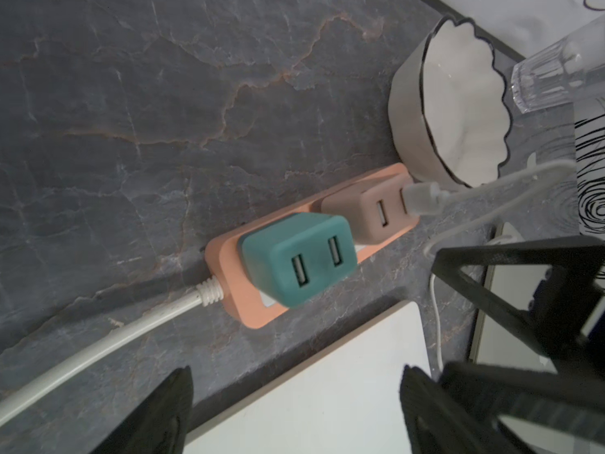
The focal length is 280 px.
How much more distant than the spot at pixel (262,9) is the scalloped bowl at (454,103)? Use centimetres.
10.2 cm
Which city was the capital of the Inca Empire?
Cusco
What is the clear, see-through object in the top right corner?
It looks like a drinking glass with vertical ridges.
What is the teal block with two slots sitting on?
It is sitting on the peach-orange power strip.
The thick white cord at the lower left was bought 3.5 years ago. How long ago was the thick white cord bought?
It was bought 3.5 years ago.
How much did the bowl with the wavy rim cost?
I can't tell what the bowl cost from the photo.
